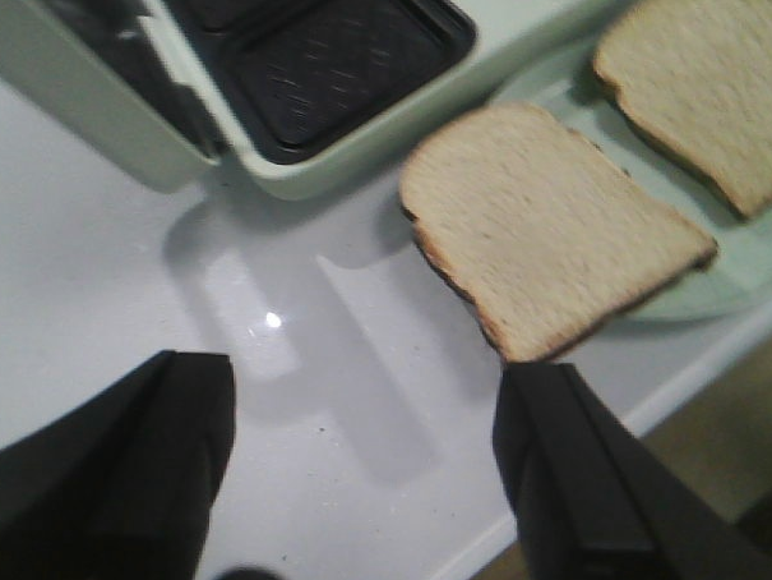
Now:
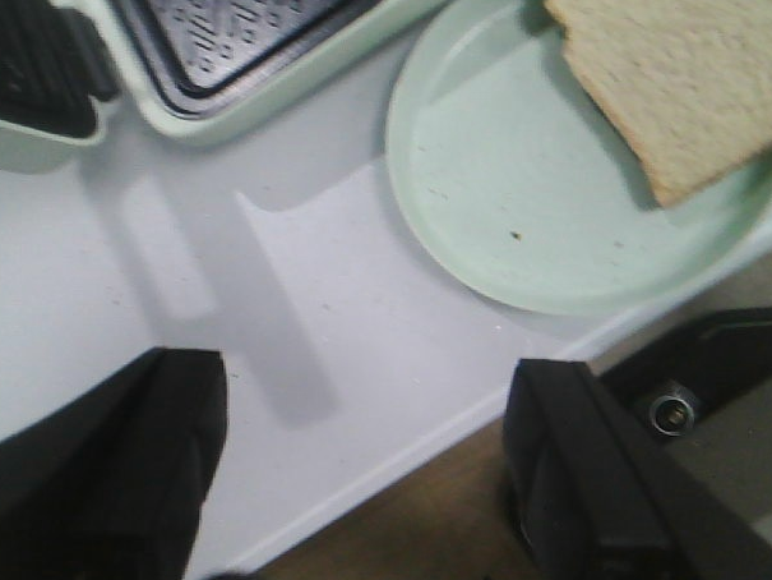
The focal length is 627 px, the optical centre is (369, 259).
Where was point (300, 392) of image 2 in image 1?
[392, 444]
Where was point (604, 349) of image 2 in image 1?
[717, 371]
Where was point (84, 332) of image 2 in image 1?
hidden
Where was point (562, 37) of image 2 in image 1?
[615, 97]
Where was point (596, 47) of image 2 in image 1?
[649, 99]
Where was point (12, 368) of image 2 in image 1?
hidden
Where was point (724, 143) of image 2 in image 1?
out of view
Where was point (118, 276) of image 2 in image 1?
[196, 344]
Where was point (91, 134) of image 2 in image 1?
[206, 162]
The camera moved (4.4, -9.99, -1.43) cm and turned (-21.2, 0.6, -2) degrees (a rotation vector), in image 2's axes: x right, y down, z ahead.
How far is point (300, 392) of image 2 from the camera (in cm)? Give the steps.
In image 1: (392, 444)
Lens distortion: small
Without the rotation = (392, 444) rotated by (21.2, -0.6, 2) degrees = (382, 207)
Parallax in y = 207 - 392 = -185 px
Pixels from centre = 207 - 259 = -52 px
Depth = (focal length × move down - pixels from centre × move ahead) / parallax = (627 × (-9.99) - (-52) × (-1.43)) / (-185) = (-6263.73 - 74.36) / (-185) = -6338.09 / (-185) = 34.3 cm
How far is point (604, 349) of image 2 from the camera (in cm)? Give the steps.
In image 1: (717, 371)
Lens distortion: small
Without the rotation = (717, 371) rotated by (21.2, -0.6, 2) degrees = (708, 148)
Parallax in y = 148 - 349 = -201 px
Pixels from centre = 148 - 259 = -111 px
Depth = (focal length × move down - pixels from centre × move ahead) / parallax = (627 × (-9.99) - (-111) × (-1.43)) / (-201) = (-6263.73 - 158.73) / (-201) = -6422.46 / (-201) = 32.0 cm
